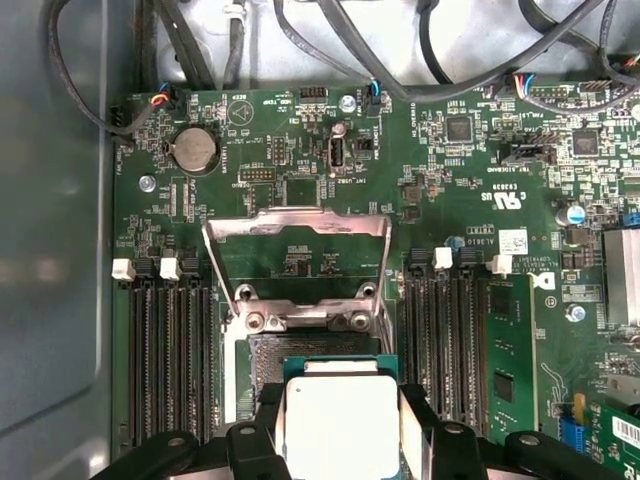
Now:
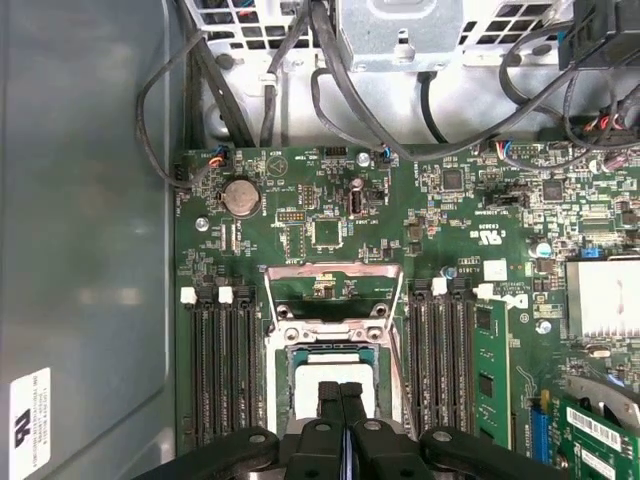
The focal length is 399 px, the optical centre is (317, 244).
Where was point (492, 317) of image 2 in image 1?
[512, 297]
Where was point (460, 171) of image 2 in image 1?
[469, 118]
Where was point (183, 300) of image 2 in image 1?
[115, 275]
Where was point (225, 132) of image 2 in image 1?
[181, 76]
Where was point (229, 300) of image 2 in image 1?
[174, 275]
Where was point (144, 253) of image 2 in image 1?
[60, 212]
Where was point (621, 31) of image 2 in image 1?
out of view
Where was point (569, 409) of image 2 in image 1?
[616, 419]
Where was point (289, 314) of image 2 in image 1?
[253, 296]
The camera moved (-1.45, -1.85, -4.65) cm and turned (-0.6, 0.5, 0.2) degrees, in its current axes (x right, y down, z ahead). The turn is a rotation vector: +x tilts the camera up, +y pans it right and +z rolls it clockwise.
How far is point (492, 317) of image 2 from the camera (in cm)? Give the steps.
Same point in image 1: (512, 297)
Lens distortion: small
Without the rotation = (512, 297) rotated by (0.6, -0.5, -0.2) degrees = (508, 292)
Disparity in y = 292 - 317 = -25 px
Pixels from centre = 292 - 244 = 48 px
Depth = (focal length * move down - pixels from centre * move ahead) / disparity = (399 * (-1.85) - 48 * (-4.65)) / (-25) = (-738.15 - (-223.2)) / (-25) = -514.95 / (-25) = 20.6 cm
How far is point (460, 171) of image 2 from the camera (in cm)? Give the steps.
Same point in image 1: (469, 118)
Lens distortion: small
Without the rotation = (469, 118) rotated by (0.6, -0.5, -0.2) degrees = (465, 113)
Disparity in y = 113 - 171 = -58 px
Pixels from centre = 113 - 244 = -131 px
Depth = (focal length * move down - pixels from centre * move ahead) / disparity = (399 * (-1.85) - (-131) * (-4.65)) / (-58) = (-738.15 - 609.15) / (-58) = -1347.3 / (-58) = 23.2 cm
